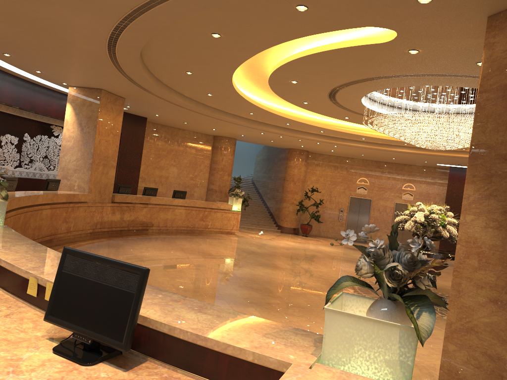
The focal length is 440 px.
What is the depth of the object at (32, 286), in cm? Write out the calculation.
Endpoints: (34, 278), (31, 295)
True size ~ 11.2 cm
Size in the image = sqrt((34 - 31)**2 + (295 - 278)**2) = 17 px
Depth = focal length * true size / size in the image = 440 * 11.2 / 17 = 289.9 cm
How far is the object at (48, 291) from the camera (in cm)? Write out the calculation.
Endpoints: (50, 282), (46, 300)
True size ~ 11.3 cm
Size in the image = sqrt((50 - 46)**2 + (300 - 282)**2) = 18 px
Depth = focal length * true size / size in the image = 440 * 11.3 / 18 = 276.2 cm
